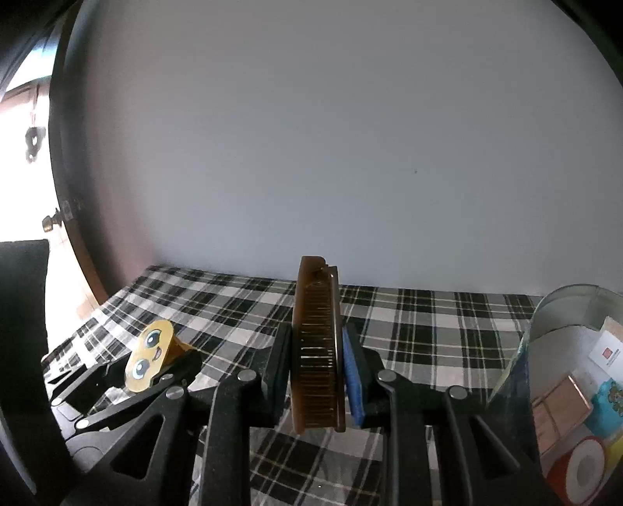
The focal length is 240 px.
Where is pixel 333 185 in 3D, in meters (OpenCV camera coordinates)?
(0.021, -0.090, 0.248)

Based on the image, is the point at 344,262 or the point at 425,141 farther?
the point at 344,262

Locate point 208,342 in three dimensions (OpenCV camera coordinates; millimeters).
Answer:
(-116, 81, 236)

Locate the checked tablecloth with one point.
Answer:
[428,331]

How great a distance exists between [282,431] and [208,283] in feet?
0.888

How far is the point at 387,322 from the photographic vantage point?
9.09 inches

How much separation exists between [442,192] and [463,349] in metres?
0.154

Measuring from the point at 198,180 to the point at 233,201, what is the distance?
0.073 meters

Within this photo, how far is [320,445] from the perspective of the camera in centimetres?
13.1

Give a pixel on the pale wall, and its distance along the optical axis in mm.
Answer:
(351, 136), 215 mm

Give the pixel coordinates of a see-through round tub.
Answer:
[561, 350]

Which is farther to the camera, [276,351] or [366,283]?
[366,283]

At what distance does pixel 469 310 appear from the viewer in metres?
0.221

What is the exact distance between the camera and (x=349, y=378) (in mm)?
85

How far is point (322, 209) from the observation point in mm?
267

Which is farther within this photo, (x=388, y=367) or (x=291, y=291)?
(x=291, y=291)

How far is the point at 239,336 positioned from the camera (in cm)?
24.0

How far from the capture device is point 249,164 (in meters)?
0.269

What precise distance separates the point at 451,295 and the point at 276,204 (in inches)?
9.38

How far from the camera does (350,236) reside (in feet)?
0.889
